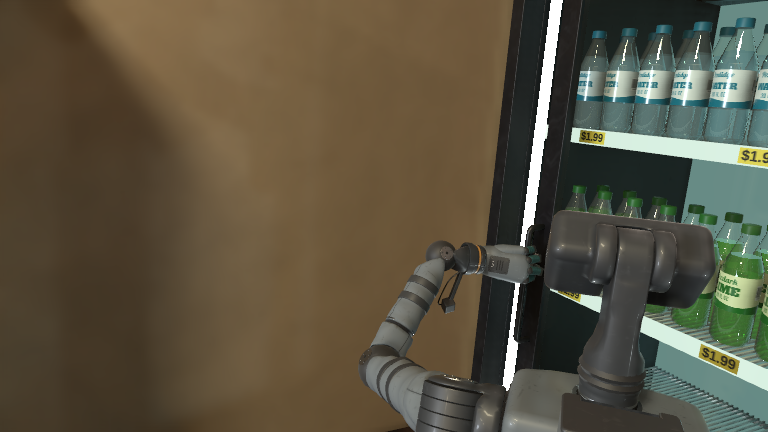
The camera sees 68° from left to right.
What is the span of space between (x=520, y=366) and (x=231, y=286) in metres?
1.226

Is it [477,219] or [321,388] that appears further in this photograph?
[477,219]

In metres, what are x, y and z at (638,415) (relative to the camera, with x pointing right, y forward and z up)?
(0.252, 0.561, -0.197)

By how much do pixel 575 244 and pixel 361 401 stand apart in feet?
6.750

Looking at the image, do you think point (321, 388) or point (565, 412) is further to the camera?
point (321, 388)

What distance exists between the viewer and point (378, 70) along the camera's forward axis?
7.307 ft

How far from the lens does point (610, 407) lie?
1.879 ft

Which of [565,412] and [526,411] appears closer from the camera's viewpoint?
[565,412]

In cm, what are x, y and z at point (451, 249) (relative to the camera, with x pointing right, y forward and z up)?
(13.3, 111.6, -6.6)

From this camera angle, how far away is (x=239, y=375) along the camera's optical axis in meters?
2.238

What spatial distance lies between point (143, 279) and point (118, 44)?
0.792m

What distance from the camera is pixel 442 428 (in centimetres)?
72.7

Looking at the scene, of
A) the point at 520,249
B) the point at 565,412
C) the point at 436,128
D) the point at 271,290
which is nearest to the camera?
the point at 565,412

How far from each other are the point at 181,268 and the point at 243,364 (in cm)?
47.3

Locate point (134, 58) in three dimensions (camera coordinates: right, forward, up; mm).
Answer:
(-807, 1836, 510)

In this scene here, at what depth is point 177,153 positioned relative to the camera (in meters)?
1.957

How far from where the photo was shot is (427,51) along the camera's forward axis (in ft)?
7.565

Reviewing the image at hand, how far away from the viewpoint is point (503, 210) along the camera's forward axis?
1360 millimetres

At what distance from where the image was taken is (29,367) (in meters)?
1.892

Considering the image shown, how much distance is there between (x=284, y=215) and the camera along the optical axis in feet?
7.154

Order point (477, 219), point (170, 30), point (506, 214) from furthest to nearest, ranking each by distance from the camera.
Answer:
point (477, 219)
point (170, 30)
point (506, 214)

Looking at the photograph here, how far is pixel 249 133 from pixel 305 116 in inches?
8.70

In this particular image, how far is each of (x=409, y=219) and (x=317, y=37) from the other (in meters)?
0.836
